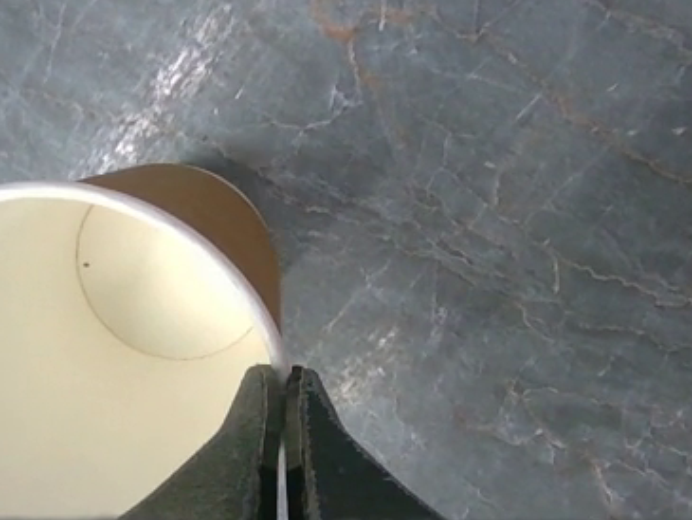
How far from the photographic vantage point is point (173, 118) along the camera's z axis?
238 millimetres

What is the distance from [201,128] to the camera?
0.779 ft

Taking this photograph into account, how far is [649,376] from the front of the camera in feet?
0.79

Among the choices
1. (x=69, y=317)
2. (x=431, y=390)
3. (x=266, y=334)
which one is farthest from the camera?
(x=431, y=390)

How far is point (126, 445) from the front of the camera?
185 mm

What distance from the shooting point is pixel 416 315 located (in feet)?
0.80

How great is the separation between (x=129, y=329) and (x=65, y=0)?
0.353 feet

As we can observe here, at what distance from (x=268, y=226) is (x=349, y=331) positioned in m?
0.04

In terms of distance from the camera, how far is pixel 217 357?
0.718ft

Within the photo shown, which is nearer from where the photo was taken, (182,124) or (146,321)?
(146,321)

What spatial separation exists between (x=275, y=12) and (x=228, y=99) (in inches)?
1.19

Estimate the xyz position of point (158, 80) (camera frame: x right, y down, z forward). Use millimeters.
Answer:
(-60, -57, 235)

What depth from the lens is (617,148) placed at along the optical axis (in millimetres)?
224

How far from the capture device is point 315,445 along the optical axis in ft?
0.33

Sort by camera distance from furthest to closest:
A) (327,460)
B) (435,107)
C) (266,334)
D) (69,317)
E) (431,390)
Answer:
(431,390) → (435,107) → (69,317) → (266,334) → (327,460)

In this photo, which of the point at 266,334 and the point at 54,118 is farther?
the point at 54,118

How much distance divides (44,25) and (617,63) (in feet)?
0.58

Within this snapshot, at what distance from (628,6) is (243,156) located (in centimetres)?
12.0

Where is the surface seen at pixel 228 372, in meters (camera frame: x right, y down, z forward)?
(-0.034, 0.033, 0.212)

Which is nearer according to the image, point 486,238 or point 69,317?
point 69,317

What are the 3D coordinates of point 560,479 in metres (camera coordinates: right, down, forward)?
(0.072, 0.074, 0.252)

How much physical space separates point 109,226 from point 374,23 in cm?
9.8

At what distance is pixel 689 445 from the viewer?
243 mm
